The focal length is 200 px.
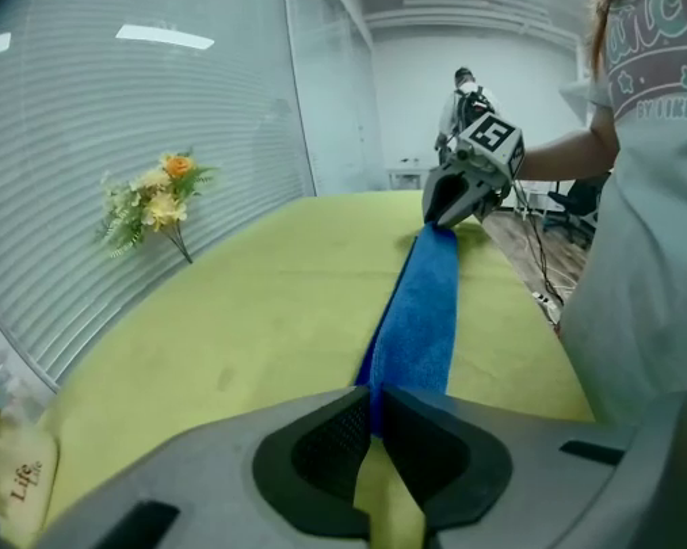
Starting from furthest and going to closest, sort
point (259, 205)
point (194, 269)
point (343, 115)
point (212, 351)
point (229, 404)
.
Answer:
point (343, 115) → point (259, 205) → point (194, 269) → point (212, 351) → point (229, 404)

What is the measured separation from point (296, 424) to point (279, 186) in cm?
80.4

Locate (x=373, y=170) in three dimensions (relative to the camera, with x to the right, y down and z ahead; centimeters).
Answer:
(30.2, -112.9, 206.2)

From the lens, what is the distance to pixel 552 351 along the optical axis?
111mm

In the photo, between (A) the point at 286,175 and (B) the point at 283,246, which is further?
(A) the point at 286,175

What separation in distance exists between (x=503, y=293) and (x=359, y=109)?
2048 millimetres

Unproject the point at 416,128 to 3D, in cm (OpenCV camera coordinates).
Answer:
(91.1, -194.3, 226.9)

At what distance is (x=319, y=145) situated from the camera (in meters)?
0.963

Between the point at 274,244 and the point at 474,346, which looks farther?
the point at 274,244

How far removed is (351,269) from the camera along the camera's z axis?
27.4 centimetres

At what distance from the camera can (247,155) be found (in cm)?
56.8

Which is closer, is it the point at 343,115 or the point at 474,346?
the point at 474,346

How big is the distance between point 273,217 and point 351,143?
3.862 feet

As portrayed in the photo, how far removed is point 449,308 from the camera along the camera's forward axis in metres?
0.166

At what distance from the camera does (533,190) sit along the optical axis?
2221mm

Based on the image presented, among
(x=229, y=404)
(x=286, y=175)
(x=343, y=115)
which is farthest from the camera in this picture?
(x=343, y=115)

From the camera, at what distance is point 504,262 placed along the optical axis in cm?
22.7

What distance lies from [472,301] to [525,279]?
5.657ft

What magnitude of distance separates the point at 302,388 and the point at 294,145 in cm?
91.9

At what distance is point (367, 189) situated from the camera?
6.162 feet

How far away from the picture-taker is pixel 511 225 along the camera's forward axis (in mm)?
2190

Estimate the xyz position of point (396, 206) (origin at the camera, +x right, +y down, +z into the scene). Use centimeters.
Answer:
(13.7, -18.1, 51.7)

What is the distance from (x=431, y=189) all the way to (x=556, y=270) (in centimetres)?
205.6
